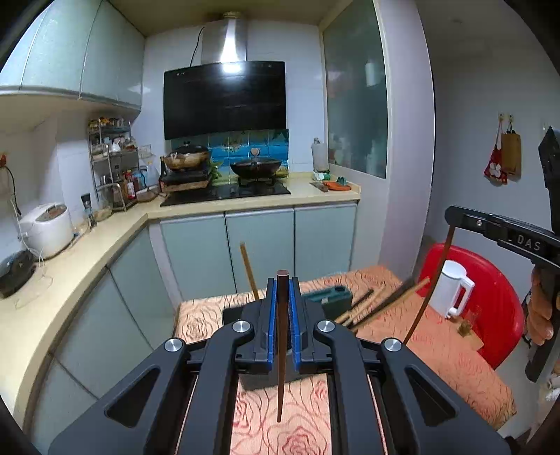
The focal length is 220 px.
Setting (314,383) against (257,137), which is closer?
(314,383)

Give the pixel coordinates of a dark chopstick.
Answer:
(280,367)

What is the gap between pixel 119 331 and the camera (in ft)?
1.914

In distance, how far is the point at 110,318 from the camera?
1.800 feet

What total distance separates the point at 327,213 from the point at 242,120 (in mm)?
823

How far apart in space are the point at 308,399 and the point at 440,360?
30.3cm

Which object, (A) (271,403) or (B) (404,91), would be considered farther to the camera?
(B) (404,91)

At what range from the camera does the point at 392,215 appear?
941 millimetres

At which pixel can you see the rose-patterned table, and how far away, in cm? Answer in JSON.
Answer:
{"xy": [437, 354], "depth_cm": 32.8}

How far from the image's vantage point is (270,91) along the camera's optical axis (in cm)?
123.3

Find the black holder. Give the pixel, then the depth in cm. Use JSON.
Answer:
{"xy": [335, 298], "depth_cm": 33.0}

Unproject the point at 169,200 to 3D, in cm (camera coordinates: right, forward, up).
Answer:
(-64.6, 115.2, 18.7)

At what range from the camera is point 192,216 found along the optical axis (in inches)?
41.31

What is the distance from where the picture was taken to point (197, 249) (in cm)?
112.1

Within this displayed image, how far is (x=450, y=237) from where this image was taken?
157 millimetres

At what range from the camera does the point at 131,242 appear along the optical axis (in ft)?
2.683

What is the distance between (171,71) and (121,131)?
53.1 cm

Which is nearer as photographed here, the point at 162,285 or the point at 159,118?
the point at 162,285

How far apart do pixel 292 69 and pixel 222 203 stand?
3.795ft

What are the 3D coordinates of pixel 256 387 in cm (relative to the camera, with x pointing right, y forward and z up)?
(-4.1, 31.5, -28.0)
